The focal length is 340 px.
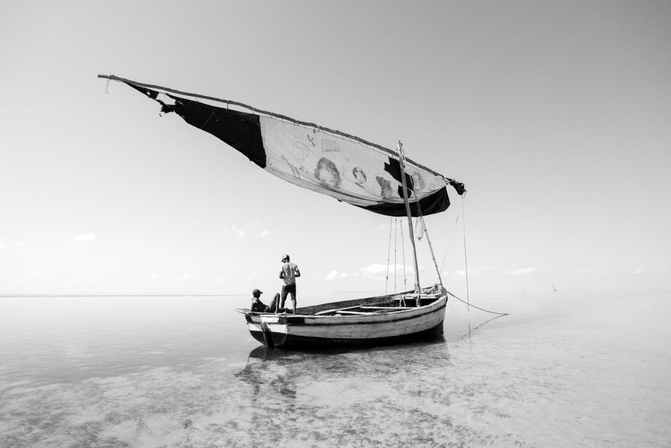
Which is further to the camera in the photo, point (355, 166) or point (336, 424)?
point (355, 166)

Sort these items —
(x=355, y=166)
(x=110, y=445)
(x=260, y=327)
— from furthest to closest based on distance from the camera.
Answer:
(x=355, y=166)
(x=260, y=327)
(x=110, y=445)

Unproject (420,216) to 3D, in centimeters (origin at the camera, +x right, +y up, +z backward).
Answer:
(436, 38, -1716)

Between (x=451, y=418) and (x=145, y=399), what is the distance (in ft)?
18.7

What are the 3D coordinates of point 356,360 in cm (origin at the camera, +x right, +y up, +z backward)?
(61, -389, -957)

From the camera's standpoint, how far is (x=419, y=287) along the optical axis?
1489 centimetres

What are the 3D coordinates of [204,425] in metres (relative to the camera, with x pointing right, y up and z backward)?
(-1.98, -3.06, -5.09)

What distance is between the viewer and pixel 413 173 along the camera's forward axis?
1772cm

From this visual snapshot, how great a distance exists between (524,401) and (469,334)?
10.2 meters

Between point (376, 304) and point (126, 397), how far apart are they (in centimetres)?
1089

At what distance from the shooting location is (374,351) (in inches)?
430

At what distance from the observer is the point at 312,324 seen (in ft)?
32.9

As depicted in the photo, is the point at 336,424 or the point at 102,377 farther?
the point at 102,377

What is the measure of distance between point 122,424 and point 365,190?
11558 mm

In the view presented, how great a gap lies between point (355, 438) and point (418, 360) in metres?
5.58

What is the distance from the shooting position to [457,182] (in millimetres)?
20172

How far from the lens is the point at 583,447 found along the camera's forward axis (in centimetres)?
424

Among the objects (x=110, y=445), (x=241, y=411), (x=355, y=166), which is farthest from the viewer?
(x=355, y=166)

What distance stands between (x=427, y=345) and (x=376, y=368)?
4.41 meters

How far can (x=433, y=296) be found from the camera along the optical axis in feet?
49.1

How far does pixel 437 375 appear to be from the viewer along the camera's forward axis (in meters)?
7.84

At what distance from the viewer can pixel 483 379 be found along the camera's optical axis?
7.50m

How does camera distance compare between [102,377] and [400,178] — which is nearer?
[102,377]
